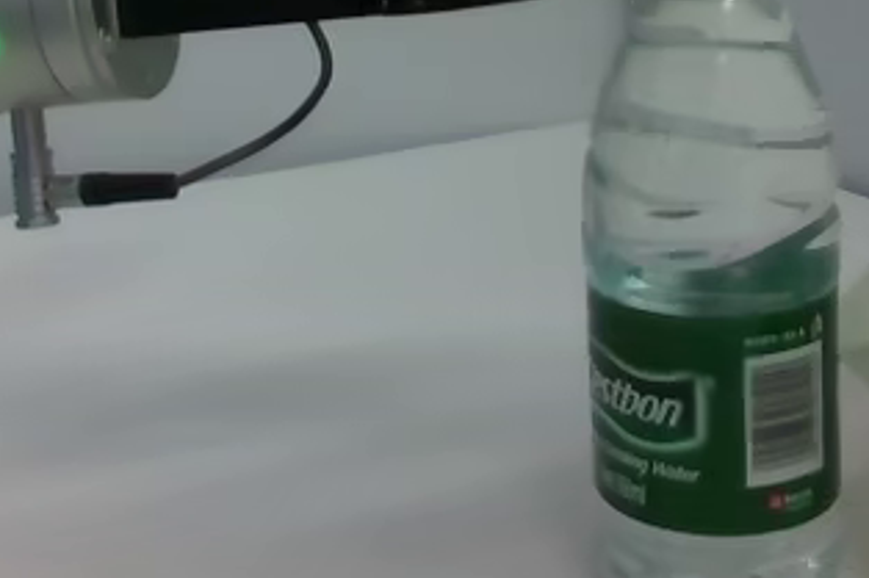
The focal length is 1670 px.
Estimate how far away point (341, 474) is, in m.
0.491
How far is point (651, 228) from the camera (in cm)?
37.8
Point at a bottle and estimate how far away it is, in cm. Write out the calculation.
Position in the image: (707, 183)
Edge pixels: (588, 255), (837, 253)
Apparent size = sqrt((837 - 588)^2 + (255 - 253)^2) = 249 px
True size: about 5.7 cm
Depth = focal length * true size / apparent size = 1670 * 5.7 / 249 = 38.2 cm
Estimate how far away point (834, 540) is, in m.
0.401
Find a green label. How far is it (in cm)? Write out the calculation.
Position in the image: (715, 405)
Edge pixels: (593, 413), (837, 413)
Apparent size = 837 - 593 = 244 px
True size: about 5.6 cm
Depth = focal length * true size / apparent size = 1670 * 5.6 / 244 = 38.3 cm
